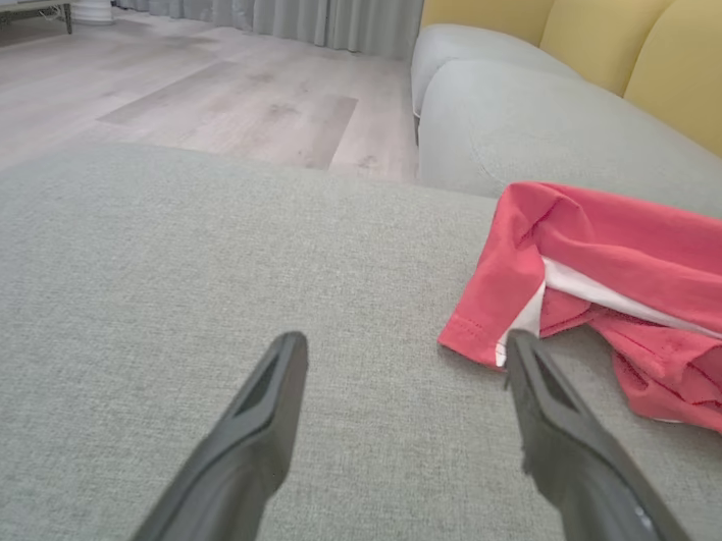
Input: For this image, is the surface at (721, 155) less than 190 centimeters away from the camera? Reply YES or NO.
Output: YES
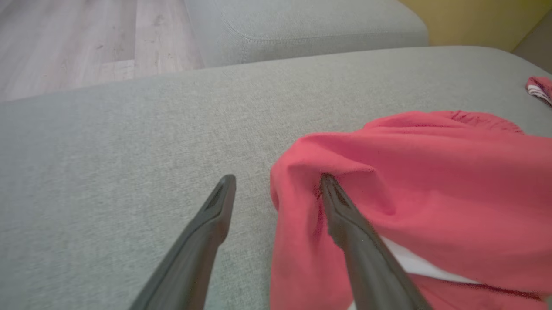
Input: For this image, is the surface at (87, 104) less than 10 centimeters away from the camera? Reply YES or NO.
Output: NO
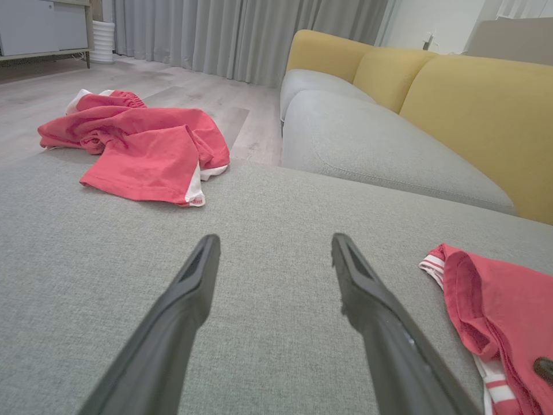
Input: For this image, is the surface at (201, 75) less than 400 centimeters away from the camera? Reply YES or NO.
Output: YES
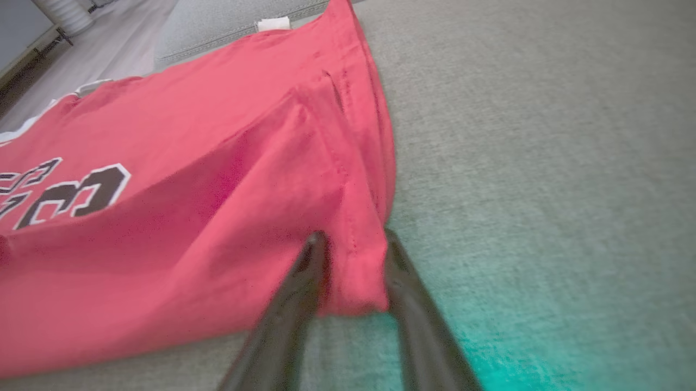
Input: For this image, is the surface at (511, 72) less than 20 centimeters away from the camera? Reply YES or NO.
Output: YES
